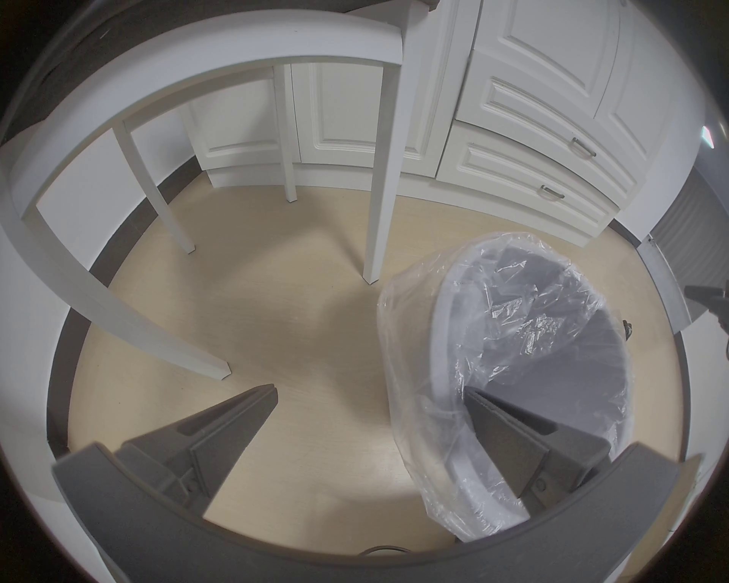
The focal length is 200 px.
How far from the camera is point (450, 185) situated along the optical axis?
0.53 metres

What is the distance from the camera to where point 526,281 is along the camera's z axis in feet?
0.50

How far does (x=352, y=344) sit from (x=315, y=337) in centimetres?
6.7

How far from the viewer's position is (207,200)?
0.55m

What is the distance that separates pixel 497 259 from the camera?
140mm

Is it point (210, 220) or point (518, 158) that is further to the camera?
point (210, 220)

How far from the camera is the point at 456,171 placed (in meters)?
0.48

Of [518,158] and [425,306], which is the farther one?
[518,158]

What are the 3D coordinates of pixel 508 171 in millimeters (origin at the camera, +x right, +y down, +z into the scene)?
(423, -353, 437)

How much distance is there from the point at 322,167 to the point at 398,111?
46.2cm

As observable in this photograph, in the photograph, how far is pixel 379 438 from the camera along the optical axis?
259 mm

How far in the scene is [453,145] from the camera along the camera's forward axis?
1.371ft

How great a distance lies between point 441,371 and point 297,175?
0.67 m

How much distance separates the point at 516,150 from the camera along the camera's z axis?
377 mm

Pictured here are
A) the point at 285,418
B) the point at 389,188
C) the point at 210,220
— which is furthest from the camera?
the point at 210,220

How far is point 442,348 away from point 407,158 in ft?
1.82

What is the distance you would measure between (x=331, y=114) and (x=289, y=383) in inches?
23.97

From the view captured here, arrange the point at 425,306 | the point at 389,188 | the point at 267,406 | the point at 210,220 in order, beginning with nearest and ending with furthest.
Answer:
the point at 267,406 → the point at 425,306 → the point at 389,188 → the point at 210,220

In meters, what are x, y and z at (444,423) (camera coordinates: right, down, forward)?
(0.040, 0.064, 0.082)

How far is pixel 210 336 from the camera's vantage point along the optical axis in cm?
31.9

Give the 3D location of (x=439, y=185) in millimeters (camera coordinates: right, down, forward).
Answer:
(229, -328, 537)

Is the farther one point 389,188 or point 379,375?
point 379,375

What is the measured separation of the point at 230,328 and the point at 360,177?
53.7 cm
